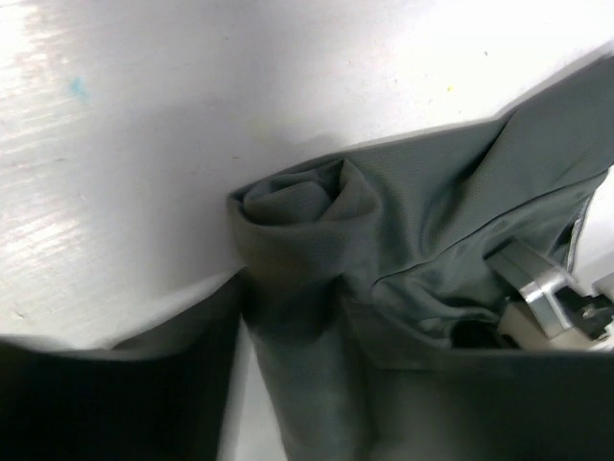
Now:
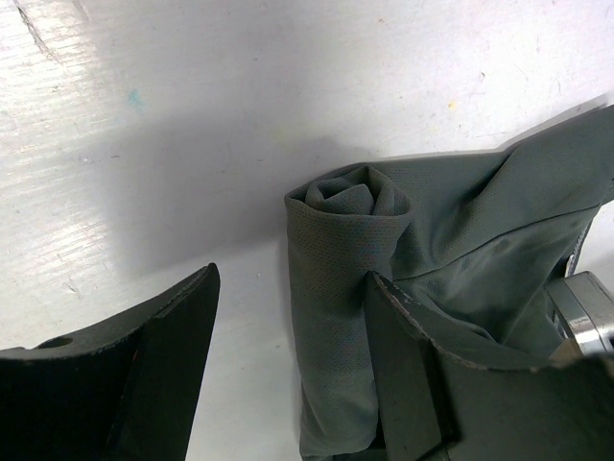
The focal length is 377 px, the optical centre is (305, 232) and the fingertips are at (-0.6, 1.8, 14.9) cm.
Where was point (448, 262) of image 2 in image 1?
[440, 252]
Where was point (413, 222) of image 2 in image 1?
[401, 213]
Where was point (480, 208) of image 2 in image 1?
[473, 189]
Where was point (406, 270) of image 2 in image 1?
[396, 263]
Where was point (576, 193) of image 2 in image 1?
[581, 161]
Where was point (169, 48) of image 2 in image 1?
[118, 26]
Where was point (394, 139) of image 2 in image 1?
[388, 128]
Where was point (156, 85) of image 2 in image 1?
[105, 72]
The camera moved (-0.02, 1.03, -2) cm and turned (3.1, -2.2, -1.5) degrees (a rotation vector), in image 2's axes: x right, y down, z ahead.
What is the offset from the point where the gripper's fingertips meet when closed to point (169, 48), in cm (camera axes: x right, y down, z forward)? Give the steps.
In image 1: (118, 26)
Lens distortion: small
Corrected for the turn = (118, 26) rotated by (-3.1, 2.2, 1.5) degrees = (145, 51)
Shift in x = 145 - 169 = -24 px
Pixels from centre = 145 - 305 = -160 px
Depth = (focal length * move right - pixels from centre * move ahead) / shift = (377 * (-0.02) - (-160) * (-2)) / (-24) = (-7.54 - 320) / (-24) = -327.54 / (-24) = 13.6 cm
Right of the camera = (x - centre x) * depth / focal length = (169 - 305) * 13.6 / 377 = -4.9 cm
Down from the camera = (y - centre y) * depth / focal length = (48 - 232) * 13.6 / 377 = -6.6 cm
From the fingertips = (right, down, depth) - fingertips = (-4.9, -6.6, 13.6) - (-0.6, 1.8, 14.9) = (-4.3, -8.4, -1.3) cm
Between the fingers? no
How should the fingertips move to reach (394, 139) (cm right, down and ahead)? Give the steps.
In image 1: (388, 128)
Lens distortion: small
Corrected for the turn = (388, 128) rotated by (-3.1, 2.2, 1.5) degrees = (405, 151)
Shift in y = 151 - 139 = 12 px
Pixels from centre = 151 - 232 = -81 px
Depth = (focal length * move down - pixels from centre * move ahead) / shift = (377 * 1.03 - (-81) * (-2)) / 12 = (388.31 - 162) / 12 = 226.31 / 12 = 18.9 cm
Right of the camera = (x - centre x) * depth / focal length = (394 - 305) * 18.9 / 377 = 4.5 cm
Down from the camera = (y - centre y) * depth / focal length = (139 - 232) * 18.9 / 377 = -4.7 cm
From the fingertips = (right, down, depth) - fingertips = (4.5, -4.7, 18.9) - (-0.6, 1.8, 14.9) = (5.1, -6.5, 4.0) cm
Between the fingers? no
